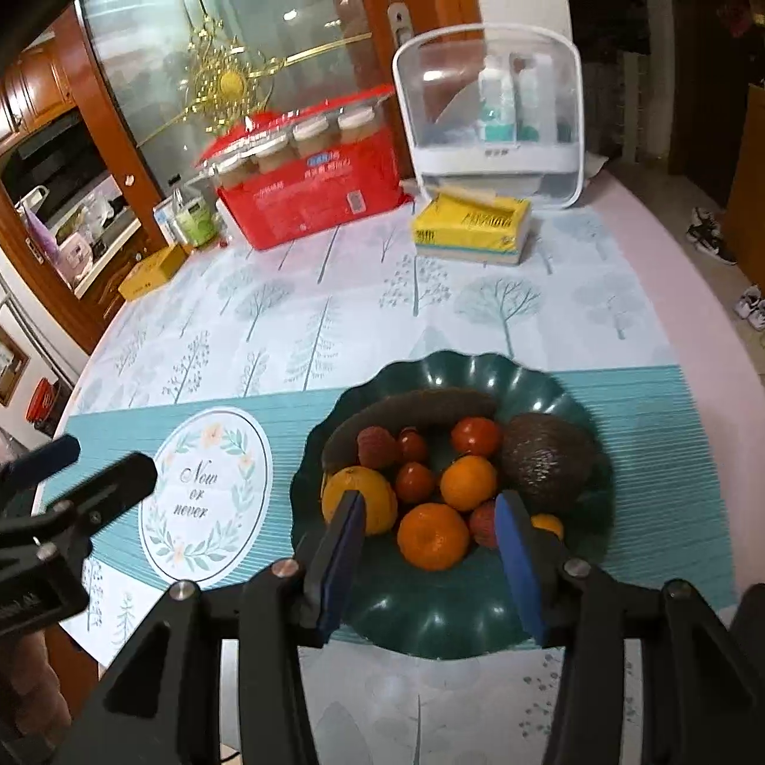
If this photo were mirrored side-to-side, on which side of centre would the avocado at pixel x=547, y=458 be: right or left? Left.
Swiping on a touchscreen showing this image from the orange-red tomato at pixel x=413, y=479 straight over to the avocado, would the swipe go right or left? Right.
